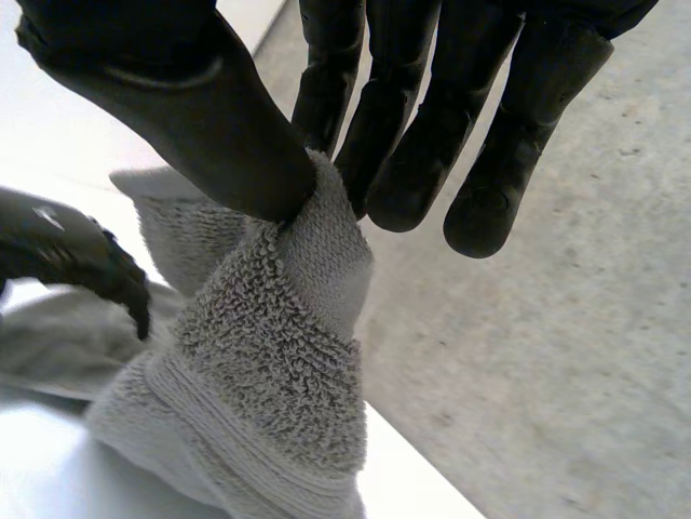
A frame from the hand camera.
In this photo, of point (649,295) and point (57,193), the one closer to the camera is point (649,295).
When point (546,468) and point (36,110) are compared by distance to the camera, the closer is point (546,468).
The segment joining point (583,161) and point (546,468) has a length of 18.2 inches.
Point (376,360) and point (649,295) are 16.7 inches apart.
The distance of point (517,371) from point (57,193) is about 33.4 inches.
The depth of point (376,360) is 29.6 inches.
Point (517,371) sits 25.6 inches from the camera.
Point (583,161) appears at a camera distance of 25.3 inches.
